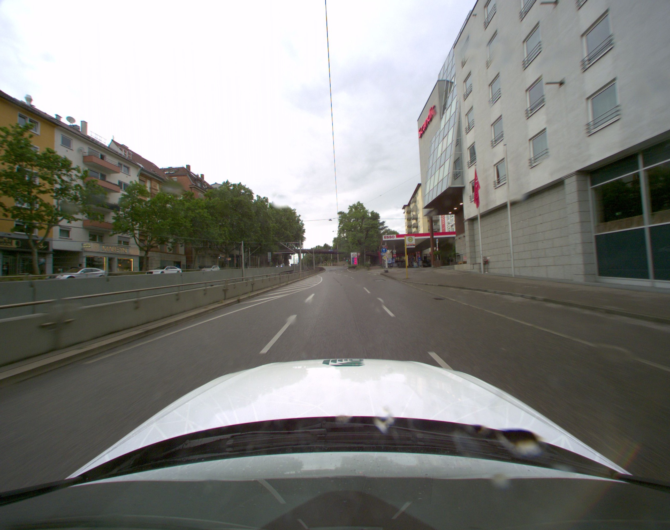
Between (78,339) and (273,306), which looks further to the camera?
(273,306)

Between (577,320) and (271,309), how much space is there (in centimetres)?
853

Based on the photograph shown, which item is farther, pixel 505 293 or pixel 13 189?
pixel 13 189

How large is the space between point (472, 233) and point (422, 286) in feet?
30.0

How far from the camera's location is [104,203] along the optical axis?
2825 cm

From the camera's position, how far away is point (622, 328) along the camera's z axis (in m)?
5.28

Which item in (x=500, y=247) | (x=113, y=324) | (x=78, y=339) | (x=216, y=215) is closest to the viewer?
(x=78, y=339)

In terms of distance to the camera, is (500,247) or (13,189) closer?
(500,247)

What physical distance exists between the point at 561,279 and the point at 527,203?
17.8 ft

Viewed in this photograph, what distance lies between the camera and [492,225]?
60.6 ft

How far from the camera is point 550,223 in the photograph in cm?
1336

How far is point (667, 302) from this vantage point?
6.48m

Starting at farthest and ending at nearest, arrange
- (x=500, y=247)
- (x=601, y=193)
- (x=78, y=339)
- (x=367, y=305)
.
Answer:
(x=500, y=247) > (x=601, y=193) > (x=367, y=305) > (x=78, y=339)

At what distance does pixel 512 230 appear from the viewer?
16.3m

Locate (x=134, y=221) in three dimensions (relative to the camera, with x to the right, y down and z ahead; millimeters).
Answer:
(-26233, -5335, 31978)

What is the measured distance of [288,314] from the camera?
7.87 m

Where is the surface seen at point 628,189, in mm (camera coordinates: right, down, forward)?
(13751, -3471, 11920)

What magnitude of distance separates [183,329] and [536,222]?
692 inches

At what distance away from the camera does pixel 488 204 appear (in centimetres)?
1808

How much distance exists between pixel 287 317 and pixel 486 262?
1762 cm

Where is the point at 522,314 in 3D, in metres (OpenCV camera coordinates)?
(5.12, 1.40, 7.00)

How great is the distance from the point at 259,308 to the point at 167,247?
38.0 metres

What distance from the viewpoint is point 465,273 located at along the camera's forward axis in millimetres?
18050
